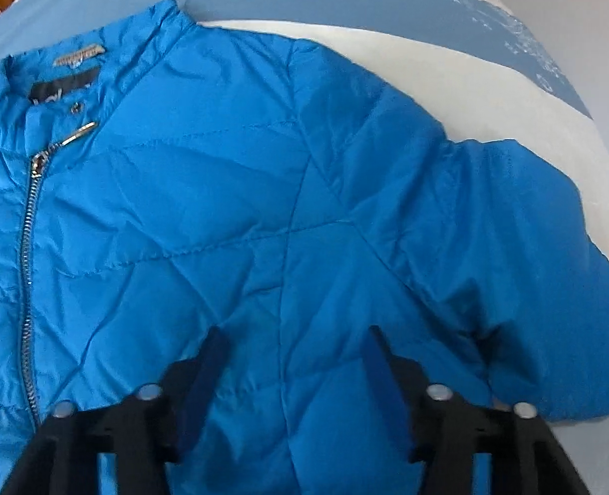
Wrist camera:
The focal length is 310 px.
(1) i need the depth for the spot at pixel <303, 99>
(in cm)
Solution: 16.4
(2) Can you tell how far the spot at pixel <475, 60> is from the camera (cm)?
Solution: 25.5
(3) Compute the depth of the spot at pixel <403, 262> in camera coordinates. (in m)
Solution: 0.145
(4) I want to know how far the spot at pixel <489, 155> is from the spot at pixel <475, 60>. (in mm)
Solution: 193
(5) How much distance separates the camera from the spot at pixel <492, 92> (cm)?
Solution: 23.9
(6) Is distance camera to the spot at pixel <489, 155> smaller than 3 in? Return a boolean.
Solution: false
